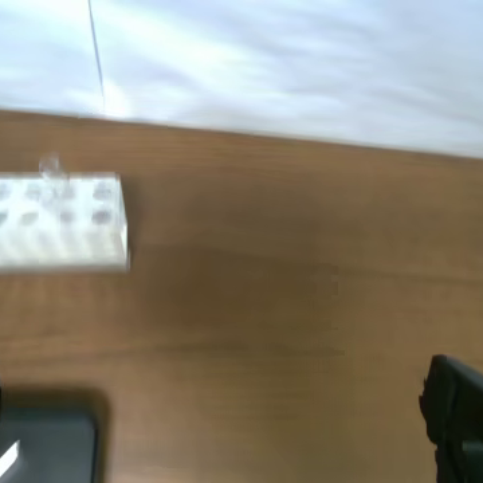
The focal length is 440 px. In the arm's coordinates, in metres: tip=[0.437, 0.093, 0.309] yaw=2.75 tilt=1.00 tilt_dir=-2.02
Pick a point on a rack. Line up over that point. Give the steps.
Rack: at (16, 226)
Where the gripper would land: (175, 459)
Error right in the image: about -0.147 m
Error up in the image: about 0.171 m
Image right, in the arm's axes = (cos(yaw), sin(yaw)) = (cos(2.75), sin(2.75)) = (-0.924, 0.382)
Image up, in the arm's axes = (-sin(yaw), cos(yaw)) = (-0.382, -0.924)
Move = error right * image right + error up * image up = -0.147 * (-0.924, 0.382) + 0.171 * (-0.382, -0.924) = (0.071, -0.214) m
Target = tip + move = (0.437, 0.093) + (0.071, -0.214) = (0.508, -0.121) m
Distance to move = sqrt(0.071^2 + (-0.214)^2) = 0.225 m
Lined up already (within 0.02 m)? 0.225 >= 0.02, so no
